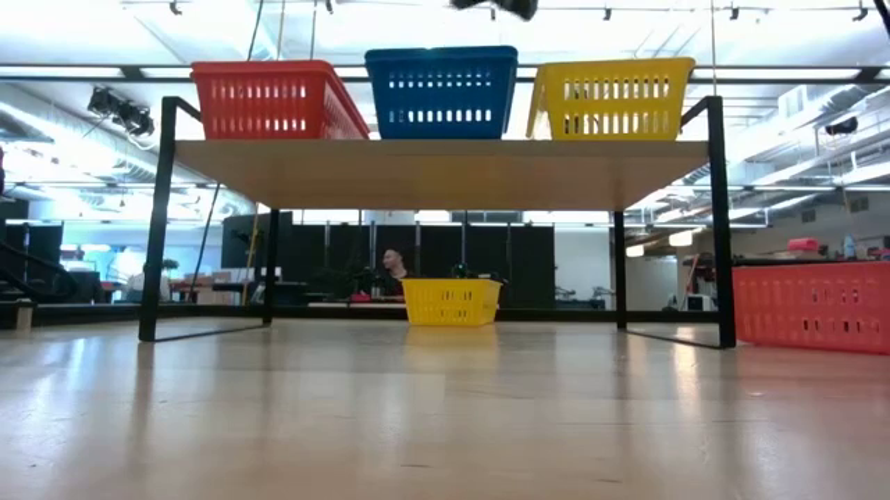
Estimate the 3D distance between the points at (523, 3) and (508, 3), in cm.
1.5
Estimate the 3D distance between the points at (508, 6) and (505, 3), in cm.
0.4
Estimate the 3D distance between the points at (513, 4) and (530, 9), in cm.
2.3
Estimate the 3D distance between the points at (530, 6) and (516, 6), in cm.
2.3
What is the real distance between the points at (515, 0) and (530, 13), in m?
0.023
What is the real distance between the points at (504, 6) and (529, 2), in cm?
3.4
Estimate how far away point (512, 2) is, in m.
0.433
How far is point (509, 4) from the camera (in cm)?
43.2
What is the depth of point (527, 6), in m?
0.418
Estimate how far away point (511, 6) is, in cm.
43.3
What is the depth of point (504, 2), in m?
0.434
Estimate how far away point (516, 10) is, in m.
0.432
